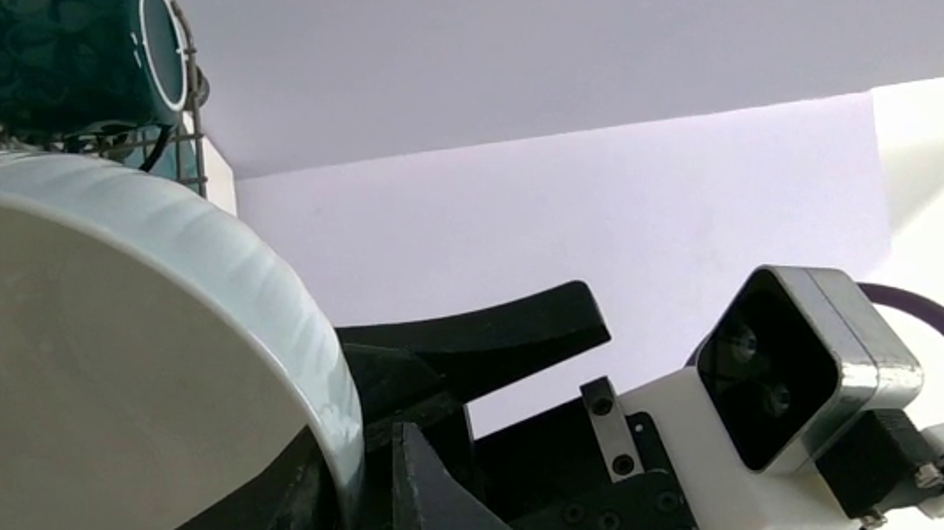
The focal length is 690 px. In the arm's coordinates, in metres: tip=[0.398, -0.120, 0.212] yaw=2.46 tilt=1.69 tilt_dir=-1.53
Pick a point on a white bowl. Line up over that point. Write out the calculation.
White bowl: pixel (74, 354)
Spot straight below the gripper: (12, 492)
Error right in the picture ~ -0.027 m (measured parallel to the ground, though from here the point appears right of the landing spot)
Error up in the picture ~ 0.004 m
Picture right, in the arm's axes = (cos(yaw), sin(yaw)) = (cos(2.46), sin(2.46)) = (-0.777, 0.630)
Picture up, in the arm's axes = (-sin(yaw), cos(yaw)) = (-0.630, -0.777)
Move = error right * picture right + error up * picture up = -0.027 * (-0.777, 0.630) + 0.004 * (-0.630, -0.777) = (0.018, -0.020) m
New position = tip + move = (0.398, -0.120) + (0.018, -0.020) = (0.416, -0.140) m
Distance to move = sqrt(0.018**2 + (-0.020)**2) = 0.027 m
Already lined up (within 0.02 m)? 0.027 >= 0.02, so no
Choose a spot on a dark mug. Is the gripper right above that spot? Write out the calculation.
Dark mug: pixel (74, 48)
Spot straight below the gripper: (12, 492)
Error right in the picture ~ -0.165 m (measured parallel to the ground, though from here the point appears right of the landing spot)
Error up in the picture ~ 0.216 m
Picture right, in the arm's axes = (cos(yaw), sin(yaw)) = (cos(2.46), sin(2.46)) = (-0.777, 0.630)
Picture up, in the arm's axes = (-sin(yaw), cos(yaw)) = (-0.630, -0.777)
Move = error right * picture right + error up * picture up = -0.165 * (-0.777, 0.630) + 0.216 * (-0.630, -0.777) = (-0.008, -0.272) m
New position = tip + move = (0.398, -0.120) + (-0.008, -0.272) = (0.390, -0.392) m
Distance to move = sqrt((-0.008)**2 + (-0.272)**2) = 0.272 m
Lined up (within 0.02 m)? 0.272 >= 0.02, so no
